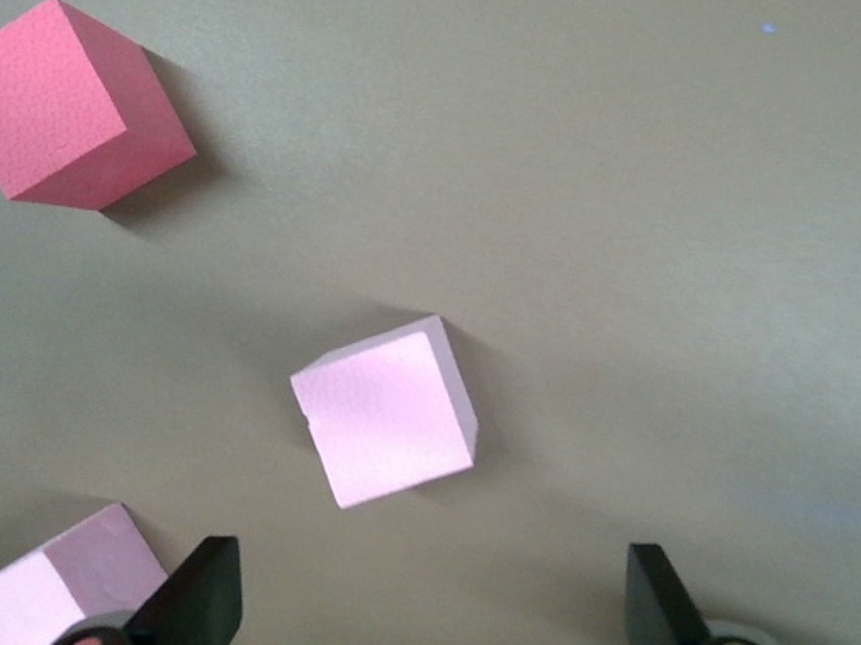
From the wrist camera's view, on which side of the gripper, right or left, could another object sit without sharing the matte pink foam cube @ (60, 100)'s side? Right.
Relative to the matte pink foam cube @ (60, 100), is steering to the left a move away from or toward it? Toward.
